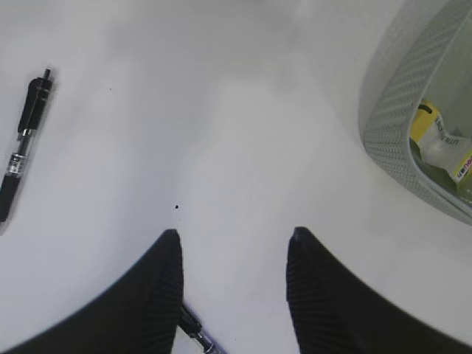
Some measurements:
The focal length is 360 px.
<question>Sideways adjustment for the pen at (x=40, y=86), in inches? A rough figure will do.</question>
<answer>Left by 6 inches</answer>
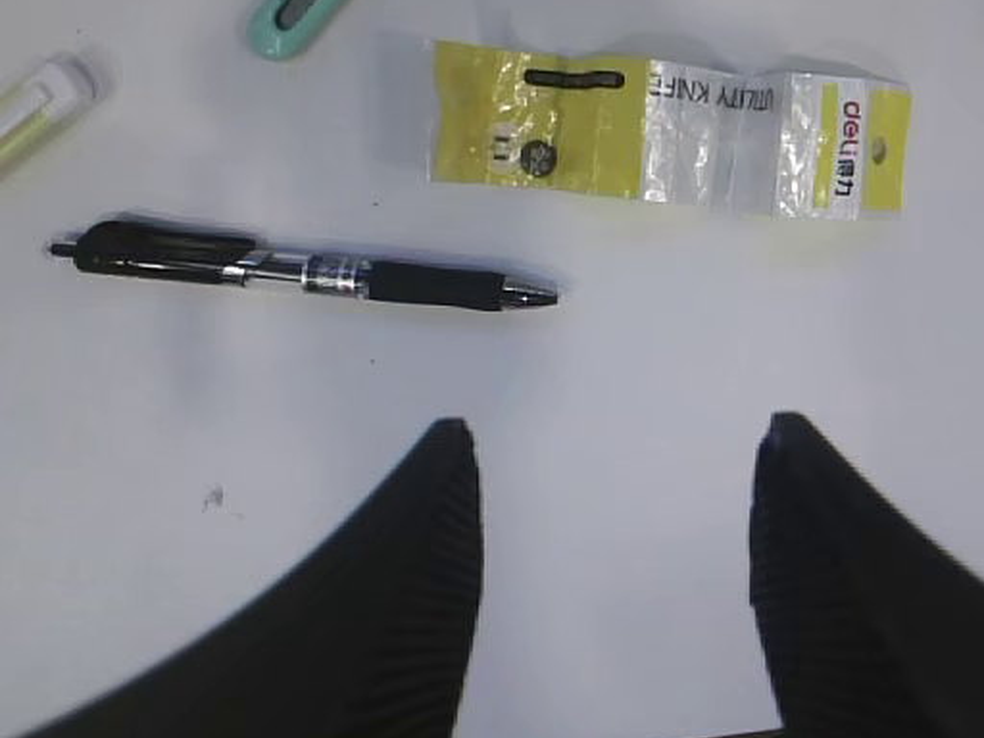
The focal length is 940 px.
<question>Sideways adjustment for the black pen at (x=139, y=248), in inches? A rough figure will do.</question>
<answer>Left by 5 inches</answer>
